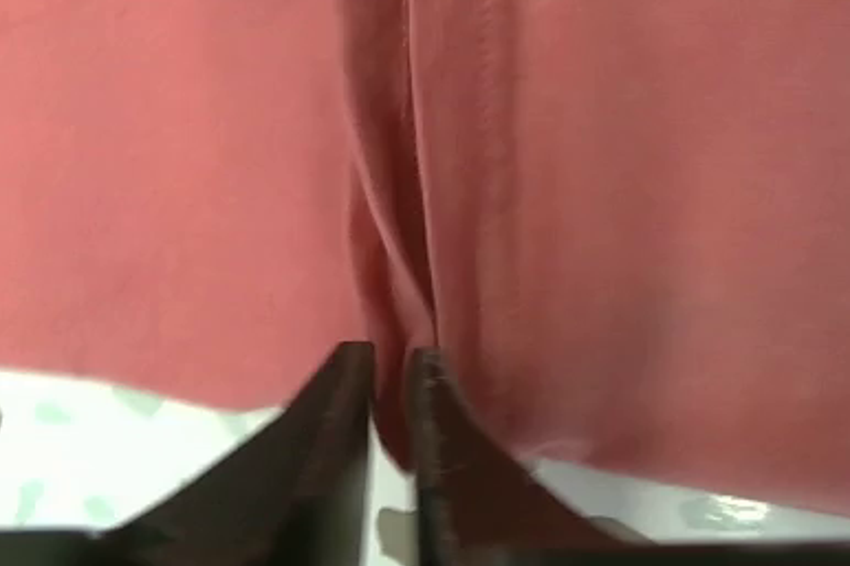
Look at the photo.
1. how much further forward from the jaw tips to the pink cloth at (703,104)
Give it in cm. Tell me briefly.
Approximately 2.8 centimetres.
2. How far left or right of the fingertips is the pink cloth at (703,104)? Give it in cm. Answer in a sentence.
I'd say 5.2 centimetres to the right.
